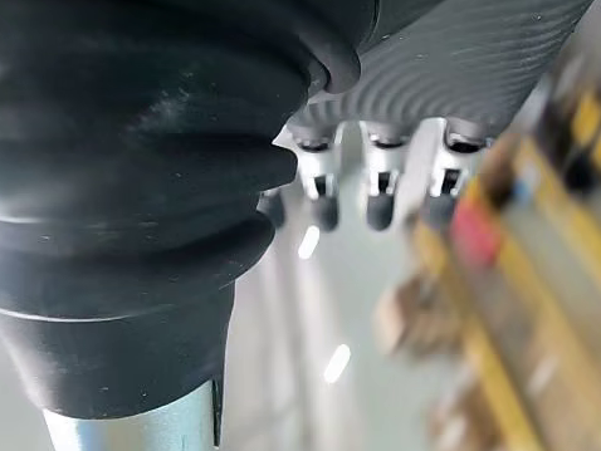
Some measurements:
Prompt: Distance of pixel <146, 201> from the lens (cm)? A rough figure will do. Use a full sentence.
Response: In camera coordinates, pixel <146, 201> has a depth of 7 cm.

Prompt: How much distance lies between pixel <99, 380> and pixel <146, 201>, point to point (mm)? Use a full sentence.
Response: The Euclidean distance from pixel <99, 380> to pixel <146, 201> measures 59 mm.

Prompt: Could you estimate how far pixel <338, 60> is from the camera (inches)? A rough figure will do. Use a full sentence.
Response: Pixel <338, 60> appears at a camera distance of 3 in.

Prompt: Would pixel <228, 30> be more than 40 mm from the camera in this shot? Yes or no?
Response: Yes.

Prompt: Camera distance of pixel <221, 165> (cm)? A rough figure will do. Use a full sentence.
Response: Measured from the camera, pixel <221, 165> is 8 cm away.

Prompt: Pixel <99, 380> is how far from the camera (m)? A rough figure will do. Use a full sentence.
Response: Pixel <99, 380> has a depth from the camera of 0.10 m.

